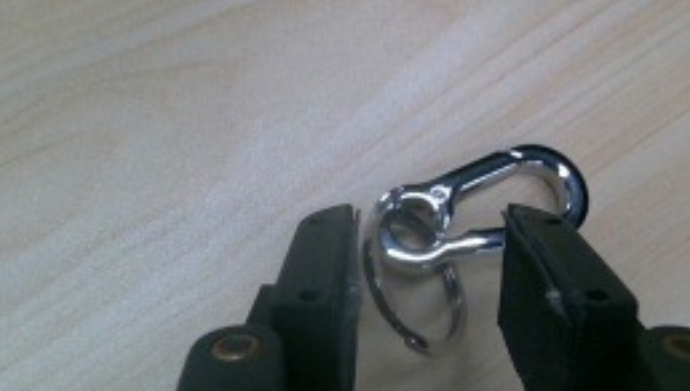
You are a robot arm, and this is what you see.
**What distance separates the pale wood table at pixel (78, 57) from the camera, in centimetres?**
Around 12.5 cm.

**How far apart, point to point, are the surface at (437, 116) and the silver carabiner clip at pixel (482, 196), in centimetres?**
Around 2.1 cm.

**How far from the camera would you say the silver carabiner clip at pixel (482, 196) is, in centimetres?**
Around 12.7 cm.

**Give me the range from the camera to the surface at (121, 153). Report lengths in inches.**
Around 4.8 in.

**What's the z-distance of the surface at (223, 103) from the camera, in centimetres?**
Around 12.6 cm.

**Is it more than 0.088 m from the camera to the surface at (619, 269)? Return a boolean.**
True

